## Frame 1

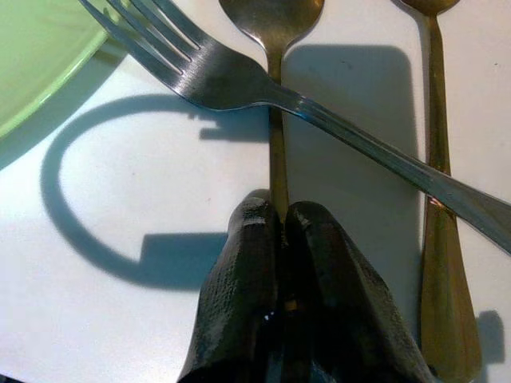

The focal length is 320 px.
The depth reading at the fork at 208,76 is 4.4in.
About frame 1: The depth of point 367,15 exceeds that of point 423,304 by 0.8in.
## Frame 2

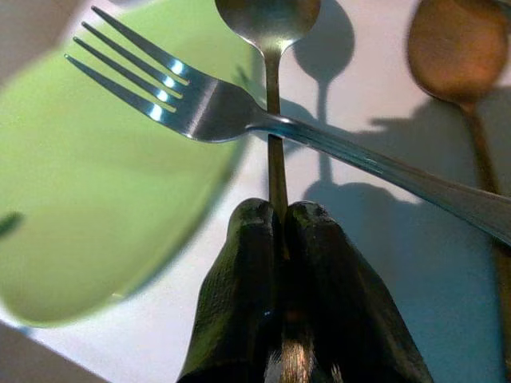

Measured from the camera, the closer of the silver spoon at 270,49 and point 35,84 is the silver spoon at 270,49.
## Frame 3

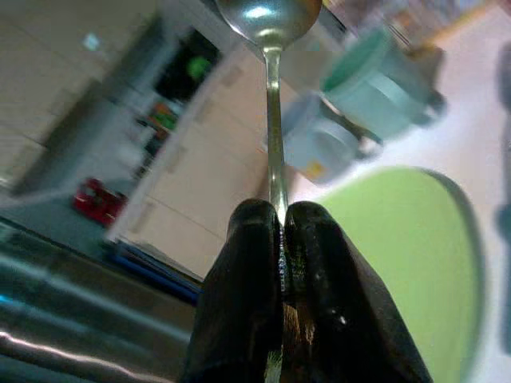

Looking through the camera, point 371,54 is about 11.6in away.
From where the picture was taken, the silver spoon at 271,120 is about 5.0in away.
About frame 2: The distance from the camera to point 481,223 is 4.3in.
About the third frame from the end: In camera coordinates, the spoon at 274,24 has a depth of 4.7in.
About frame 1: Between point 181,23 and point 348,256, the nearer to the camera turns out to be point 348,256.
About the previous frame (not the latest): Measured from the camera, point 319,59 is 7.1in away.
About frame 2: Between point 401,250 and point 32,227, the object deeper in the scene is point 32,227.
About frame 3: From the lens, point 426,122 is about 11.8in away.
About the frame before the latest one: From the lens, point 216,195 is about 6.3in away.
